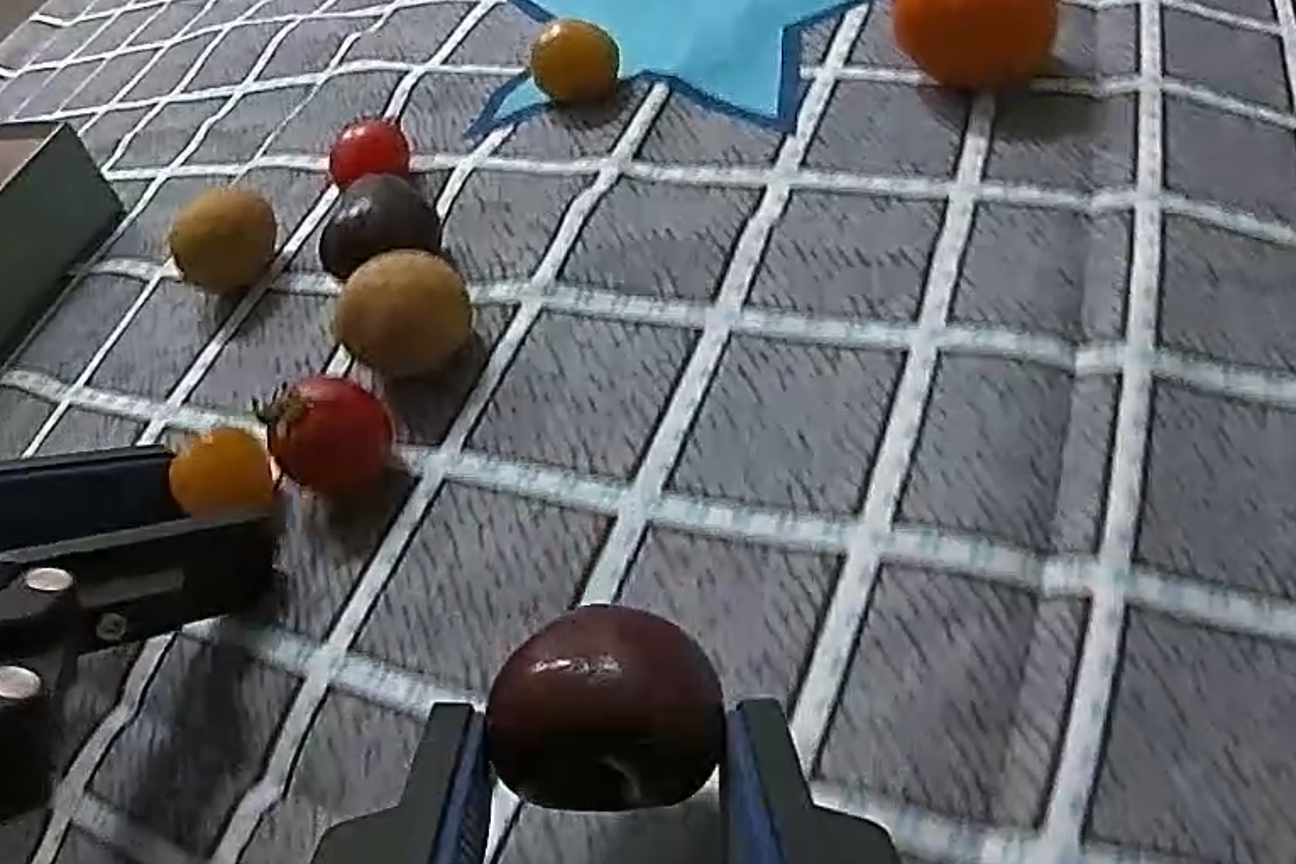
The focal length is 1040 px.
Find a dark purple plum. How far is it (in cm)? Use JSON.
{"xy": [604, 710], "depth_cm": 11.4}
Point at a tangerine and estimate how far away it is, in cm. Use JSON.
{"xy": [973, 5], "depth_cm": 19.8}
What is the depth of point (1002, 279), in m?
0.181
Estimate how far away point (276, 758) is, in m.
0.162
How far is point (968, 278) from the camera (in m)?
0.183
